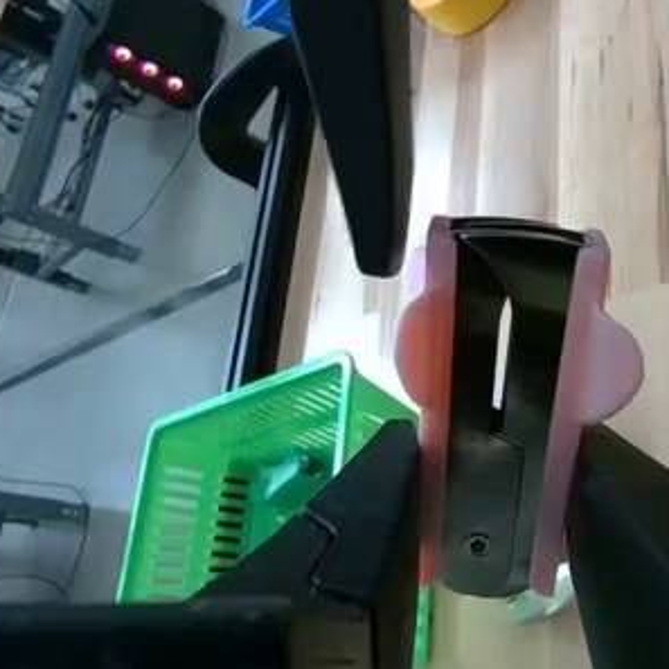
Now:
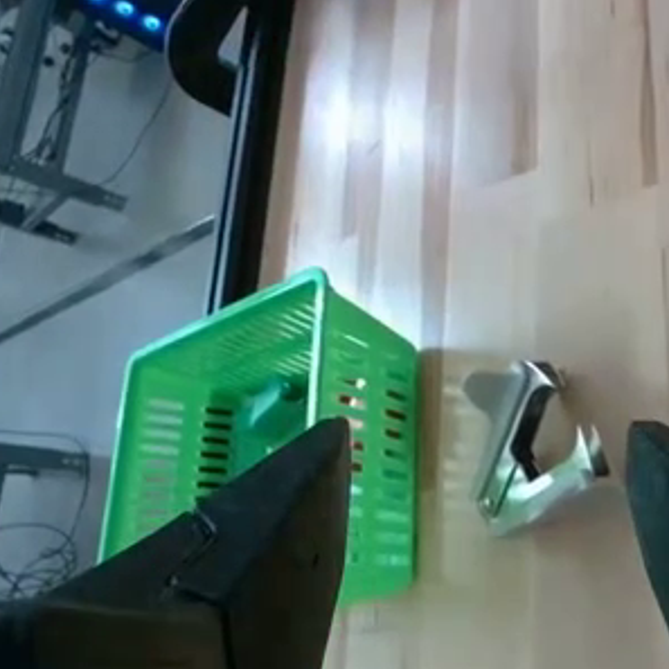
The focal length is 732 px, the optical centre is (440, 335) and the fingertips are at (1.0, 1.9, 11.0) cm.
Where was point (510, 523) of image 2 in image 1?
[528, 610]
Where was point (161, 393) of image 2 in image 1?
[180, 461]
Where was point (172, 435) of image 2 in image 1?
[190, 503]
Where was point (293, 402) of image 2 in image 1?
[312, 475]
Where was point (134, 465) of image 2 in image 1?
[151, 529]
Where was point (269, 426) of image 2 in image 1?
[286, 497]
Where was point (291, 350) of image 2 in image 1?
[311, 425]
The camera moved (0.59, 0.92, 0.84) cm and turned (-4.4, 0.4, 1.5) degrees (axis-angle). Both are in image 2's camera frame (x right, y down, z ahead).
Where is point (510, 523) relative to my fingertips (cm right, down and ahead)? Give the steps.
In image 1: (528, 610)
Lens distortion: small
Corrected for the turn = (528, 610) rotated by (4.4, -0.4, -1.5) degrees = (527, 545)
Disparity in y = 545 - 523 = 22 px
Pixels from centre = 545 - 335 = 210 px
Depth = (focal length * move down - pixels from centre * move ahead) / disparity = (732 * 0.92 - 210 * 0.84) / 22 = (673.44 - 176.4) / 22 = 497.04 / 22 = 22.6 cm
Right of the camera = (x - centre x) * depth / focal length = (510 - 440) * 22.6 / 732 = 2.2 cm
Down from the camera = (y - centre y) * depth / focal length = (523 - 335) * 22.6 / 732 = 5.8 cm
From the fingertips = (right, down, depth) - fingertips = (2.2, 5.8, 22.6) - (1.0, 1.9, 11.0) = (1.2, 3.9, 11.6) cm
Would the fingertips close on that exact spot? no
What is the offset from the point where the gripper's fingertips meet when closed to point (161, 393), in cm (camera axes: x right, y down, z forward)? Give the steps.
In image 1: (180, 461)
Lens distortion: small
Corrected for the turn = (180, 461) rotated by (4.4, -0.4, -1.5) degrees = (180, 411)
Disparity in x = 180 - 161 = 19 px
Pixels from centre = 180 - 440 = -260 px
Depth = (focal length * move right - pixels from centre * move ahead) / disparity = (732 * 0.59 - (-260) * 0.84) / 19 = (431.88 - (-218.4)) / 19 = 650.28 / 19 = 34.2 cm
Right of the camera = (x - centre x) * depth / focal length = (161 - 440) * 34.2 / 732 = -13.0 cm
Down from the camera = (y - centre y) * depth / focal length = (393 - 335) * 34.2 / 732 = 2.7 cm
From the fingertips = (right, down, depth) - fingertips = (-13.0, 2.7, 34.2) - (1.0, 1.9, 11.0) = (-14.0, 0.8, 23.2) cm
Would the fingertips close on that exact spot? no
